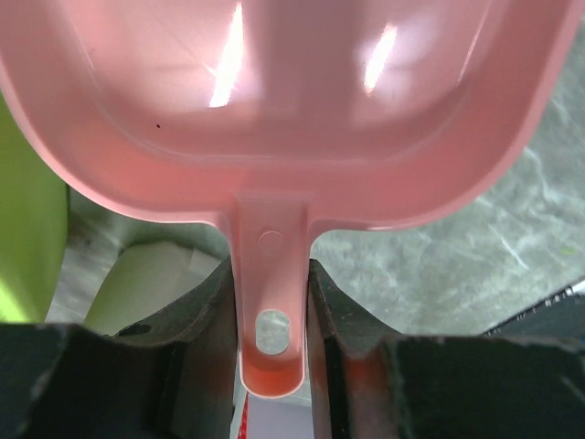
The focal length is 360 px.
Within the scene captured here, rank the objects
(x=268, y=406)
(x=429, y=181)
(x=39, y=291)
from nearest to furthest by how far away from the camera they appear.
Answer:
(x=429, y=181), (x=39, y=291), (x=268, y=406)

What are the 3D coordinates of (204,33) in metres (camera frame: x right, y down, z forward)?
(-0.028, -0.061, 0.116)

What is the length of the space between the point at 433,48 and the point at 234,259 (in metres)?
0.09

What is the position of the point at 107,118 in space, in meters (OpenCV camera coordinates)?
(-0.064, -0.036, 0.124)

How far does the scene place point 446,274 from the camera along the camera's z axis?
217 mm

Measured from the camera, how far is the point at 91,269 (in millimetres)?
270

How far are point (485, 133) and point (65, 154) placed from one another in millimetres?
124

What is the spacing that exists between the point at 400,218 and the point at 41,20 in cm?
11.9

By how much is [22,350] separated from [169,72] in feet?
0.36

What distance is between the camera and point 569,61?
0.366 ft

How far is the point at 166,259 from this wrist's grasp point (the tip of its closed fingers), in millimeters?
93

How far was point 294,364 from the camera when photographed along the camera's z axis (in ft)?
0.43

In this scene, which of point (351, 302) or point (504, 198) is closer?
point (351, 302)

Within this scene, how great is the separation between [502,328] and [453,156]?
209mm

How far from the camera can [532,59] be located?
0.09 m

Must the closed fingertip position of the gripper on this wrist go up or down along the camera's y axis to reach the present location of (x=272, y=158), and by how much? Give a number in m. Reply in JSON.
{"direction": "up", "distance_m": 0.041}

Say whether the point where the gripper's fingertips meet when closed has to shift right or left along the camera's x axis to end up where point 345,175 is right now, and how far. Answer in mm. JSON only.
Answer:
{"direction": "right", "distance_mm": 25}

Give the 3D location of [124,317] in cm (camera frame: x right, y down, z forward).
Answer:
(-8.9, 5.1, 19.0)

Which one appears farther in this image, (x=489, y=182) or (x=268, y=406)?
(x=268, y=406)

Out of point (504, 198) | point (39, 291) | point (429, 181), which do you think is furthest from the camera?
point (504, 198)

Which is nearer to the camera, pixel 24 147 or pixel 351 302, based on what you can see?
pixel 351 302

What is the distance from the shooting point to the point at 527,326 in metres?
0.26

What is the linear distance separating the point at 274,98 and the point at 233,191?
1.45 inches

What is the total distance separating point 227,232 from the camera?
0.11m

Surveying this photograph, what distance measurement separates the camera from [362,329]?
0.246 ft

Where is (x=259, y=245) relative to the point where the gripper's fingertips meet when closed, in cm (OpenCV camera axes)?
(-0.5, -1.0, -3.0)

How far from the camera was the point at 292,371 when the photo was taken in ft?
0.43
